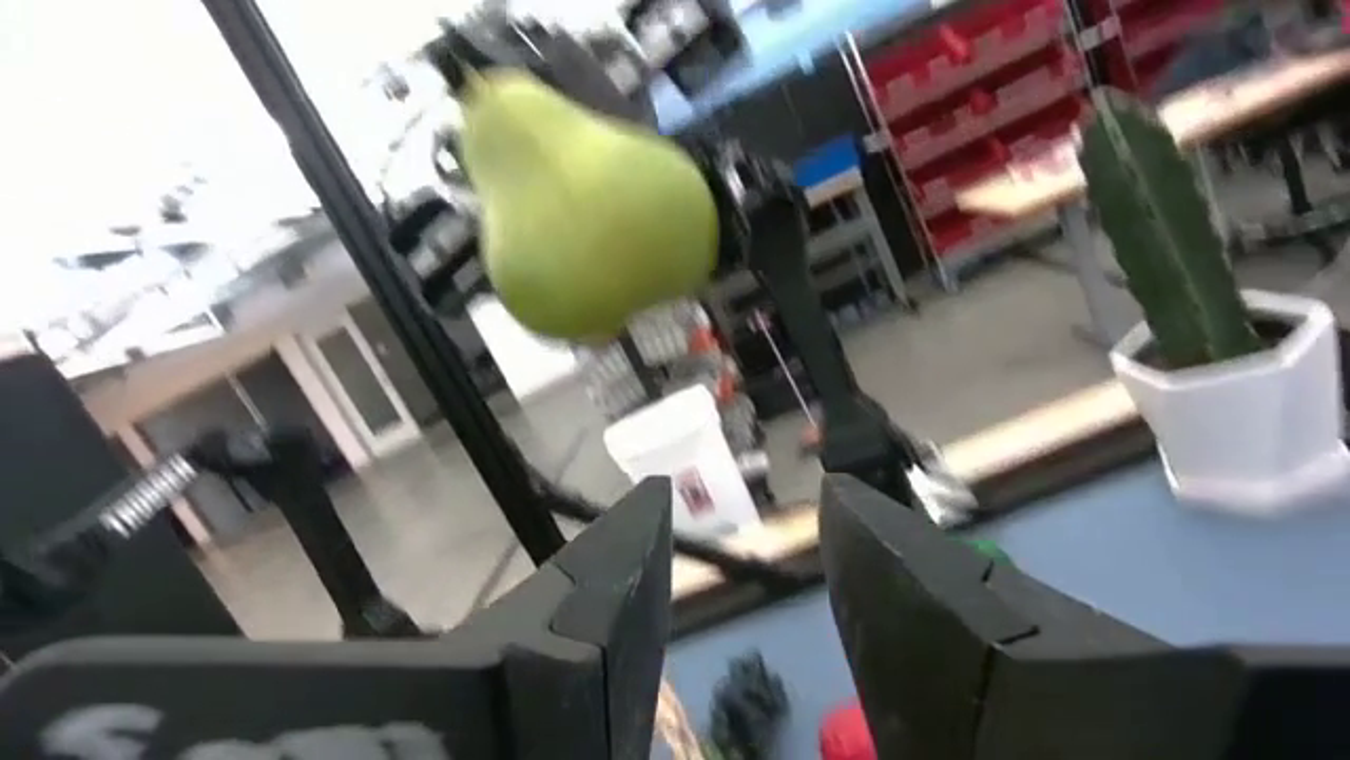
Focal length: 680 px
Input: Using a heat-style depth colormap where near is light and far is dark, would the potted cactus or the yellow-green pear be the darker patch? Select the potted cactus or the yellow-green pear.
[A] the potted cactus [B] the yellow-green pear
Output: [A]
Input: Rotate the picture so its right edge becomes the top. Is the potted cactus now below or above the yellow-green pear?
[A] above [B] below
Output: [A]
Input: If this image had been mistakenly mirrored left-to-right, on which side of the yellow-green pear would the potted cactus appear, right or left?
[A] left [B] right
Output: [A]
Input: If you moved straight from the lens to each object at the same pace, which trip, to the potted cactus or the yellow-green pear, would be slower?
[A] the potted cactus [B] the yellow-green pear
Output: [A]
